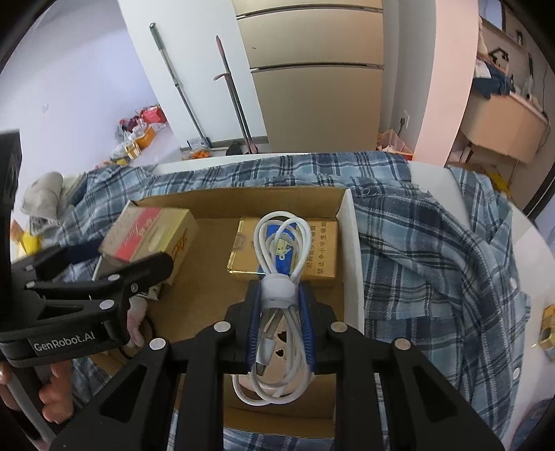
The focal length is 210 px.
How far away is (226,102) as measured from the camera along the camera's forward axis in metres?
1.293

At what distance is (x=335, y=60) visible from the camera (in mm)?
583

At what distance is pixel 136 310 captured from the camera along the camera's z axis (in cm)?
15.5

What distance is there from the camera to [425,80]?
24.10 inches

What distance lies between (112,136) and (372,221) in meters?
3.092

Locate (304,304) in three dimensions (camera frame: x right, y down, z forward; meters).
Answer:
(0.013, 0.035, 0.098)

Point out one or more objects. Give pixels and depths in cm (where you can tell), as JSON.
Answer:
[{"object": "blue plaid shirt", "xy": [433, 250], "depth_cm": 14.9}, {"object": "coiled white cable", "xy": [281, 250]}, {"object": "white table", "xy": [447, 180], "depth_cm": 21.3}]

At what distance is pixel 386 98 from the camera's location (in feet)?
3.507

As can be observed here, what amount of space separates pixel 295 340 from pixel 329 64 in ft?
2.877

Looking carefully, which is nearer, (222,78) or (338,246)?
(338,246)

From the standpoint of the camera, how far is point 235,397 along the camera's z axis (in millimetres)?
125

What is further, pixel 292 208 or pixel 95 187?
pixel 95 187

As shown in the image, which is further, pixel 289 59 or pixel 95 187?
pixel 289 59

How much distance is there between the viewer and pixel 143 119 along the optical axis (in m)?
2.020

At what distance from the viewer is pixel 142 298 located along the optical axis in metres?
0.164

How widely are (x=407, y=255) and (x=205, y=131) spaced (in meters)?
1.744

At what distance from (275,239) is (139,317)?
146mm

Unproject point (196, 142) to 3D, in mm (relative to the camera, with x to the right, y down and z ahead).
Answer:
(-684, -757, 1614)
